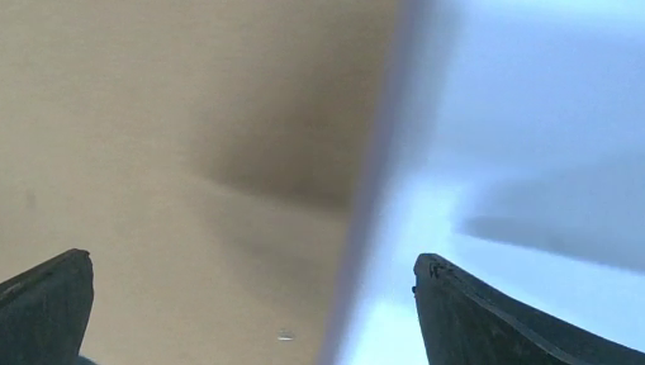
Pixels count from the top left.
Estimate the true distance between point [430, 212] and point [218, 133].
A) 9.8 cm B) 7.0 cm
B
how far away is point [174, 284] from the camera in this shot
A) 22.3 cm B) 39.2 cm C) 12.7 cm D) 7.2 cm
A
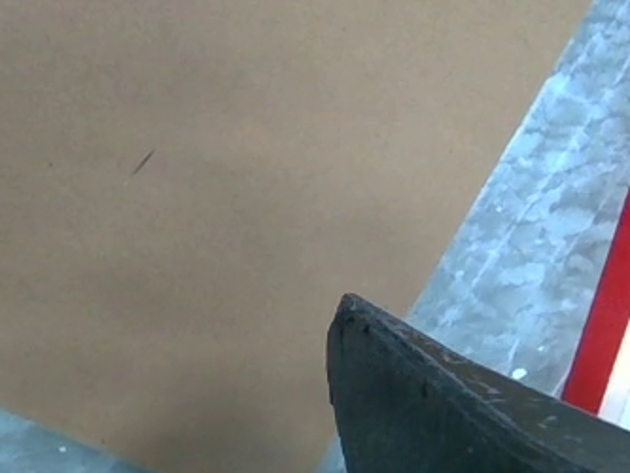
Estimate the true distance between point [294, 415] and point [413, 288].
A) 13.8 cm B) 7.2 cm
B
how far away is point [436, 315] from the camera in this shot
A) 37.2 cm B) 164.1 cm C) 78.1 cm D) 344.6 cm
A
